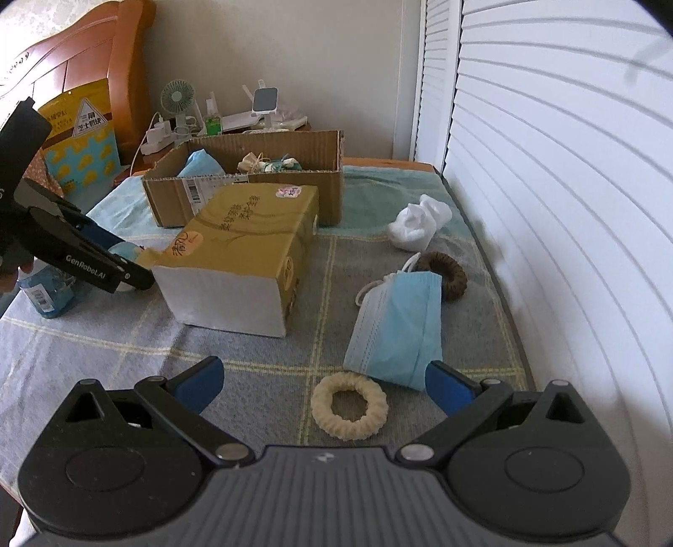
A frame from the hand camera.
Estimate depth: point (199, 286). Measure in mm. About 199 millimeters
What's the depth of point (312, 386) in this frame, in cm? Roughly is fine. About 19 centimeters
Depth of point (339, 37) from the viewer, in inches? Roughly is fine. About 28 inches
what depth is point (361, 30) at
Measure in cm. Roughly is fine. About 70 centimeters
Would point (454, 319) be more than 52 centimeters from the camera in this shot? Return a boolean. False
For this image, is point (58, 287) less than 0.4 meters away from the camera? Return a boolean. True
